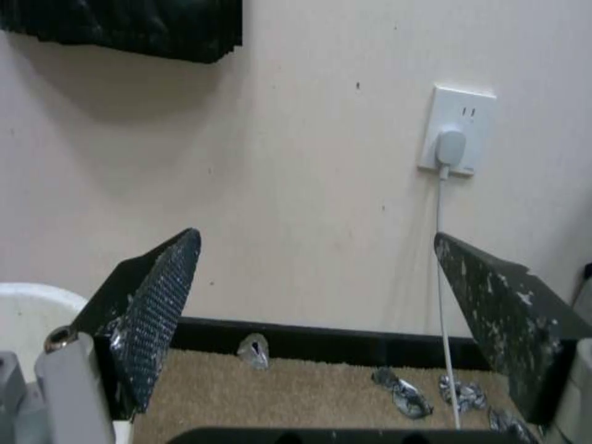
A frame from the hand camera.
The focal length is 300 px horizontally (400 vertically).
Input: I'm checking: the spot at (x=295, y=228) further than 61 centimeters from the camera? Answer in JSON.
Output: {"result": false}
Input: Which is further into the scene, the spot at (x=430, y=340) or the spot at (x=493, y=152)? Answer in JSON.
Output: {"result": "spot at (x=430, y=340)"}
Input: Camera-to-spot at (x=548, y=89) range (centimetres)? Answer in JSON.
Output: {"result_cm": 39.9}
Input: Quick one: depth of the spot at (x=109, y=219) (centimetres)? Answer in JSON.
Output: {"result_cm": 47.7}
Input: how far away is the spot at (x=361, y=185) from the camera in this shot
I need it in centimetres. Answer in JSON.
Output: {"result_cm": 45.1}
